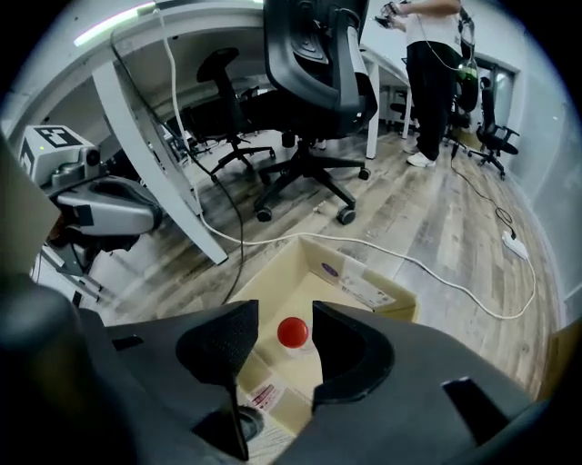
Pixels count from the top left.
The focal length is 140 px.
Q: Quick one: depth of the spot at [220, 282] (mm)?
A: 447 millimeters
Q: camera to the spot at [319, 153] distance pls
I need it in mm.
A: 1081 millimeters
Q: Which is nearer to the camera, would you say: the spot at [394, 223] or the spot at [344, 113]?
A: the spot at [344, 113]
Q: I'd like the distance from the camera to the spot at [347, 238]. I need it in mm.
A: 475 millimeters
Q: From the camera's point of view, is the spot at [317, 261] or the spot at [255, 308] farther away?
A: the spot at [317, 261]
Q: How much is the distance from the spot at [344, 113] to the spot at [255, 308] (mm)?
A: 441 millimeters
